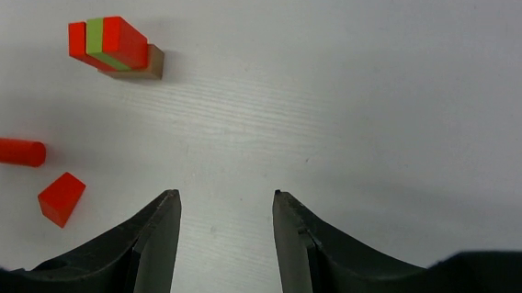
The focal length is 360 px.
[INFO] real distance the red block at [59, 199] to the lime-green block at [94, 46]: 145 mm
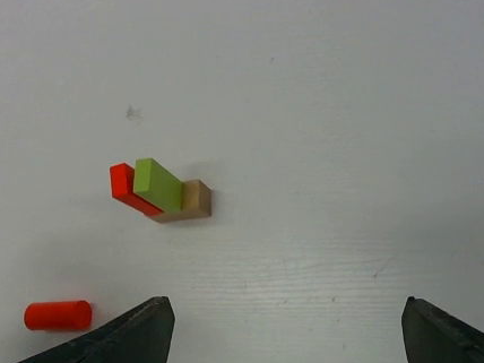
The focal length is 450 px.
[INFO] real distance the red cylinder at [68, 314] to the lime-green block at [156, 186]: 138 mm
